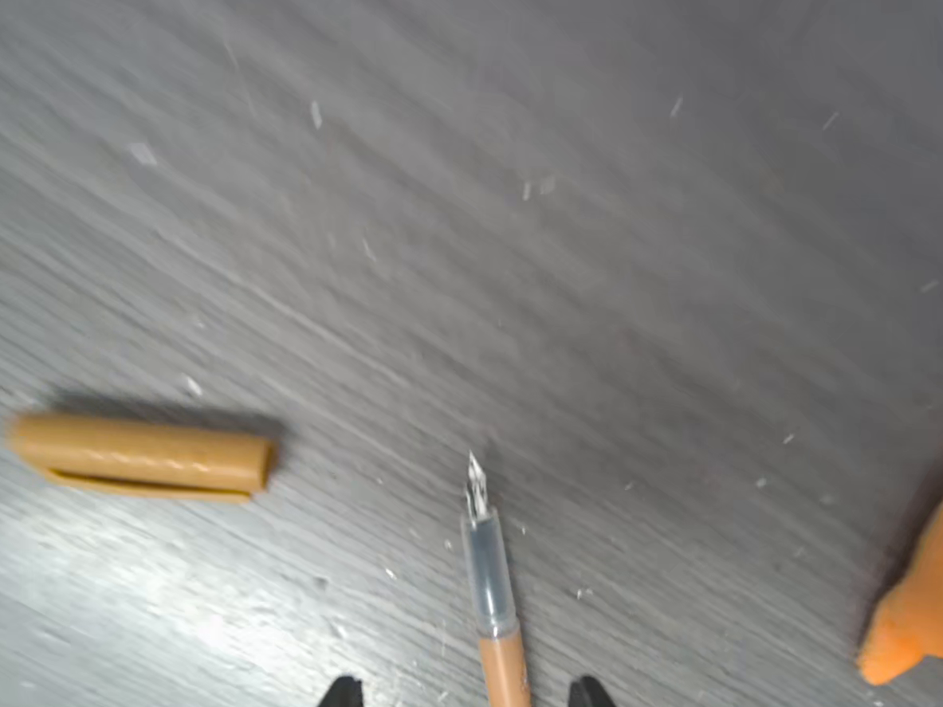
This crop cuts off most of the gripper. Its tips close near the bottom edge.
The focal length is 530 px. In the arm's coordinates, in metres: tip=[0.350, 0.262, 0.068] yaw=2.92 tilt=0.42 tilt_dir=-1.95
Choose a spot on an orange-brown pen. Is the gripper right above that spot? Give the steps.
Orange-brown pen: pixel (500, 645)
Spot straight below the gripper: (450, 580)
Gap right in the picture ≈ 0.012 m
Gap up in the picture ≈ -0.014 m
Picture right, in the arm's axes = (cos(yaw), sin(yaw)) = (cos(2.92), sin(2.92)) = (-0.976, 0.220)
Picture up, in the arm's axes = (-sin(yaw), cos(yaw)) = (-0.220, -0.976)
Move = gap right × picture right + gap up × picture up = 0.012 × (-0.976, 0.220) + (-0.014) × (-0.220, -0.976) = (-0.009, 0.016) m
Goal = tip + move = (0.350, 0.262) + (-0.009, 0.016) = (0.341, 0.278) m
Length of the move = √((-0.009)² + 0.016²) = 0.018 m
Lined up (within 0.02 m)? 0.018 < 0.02, so yes
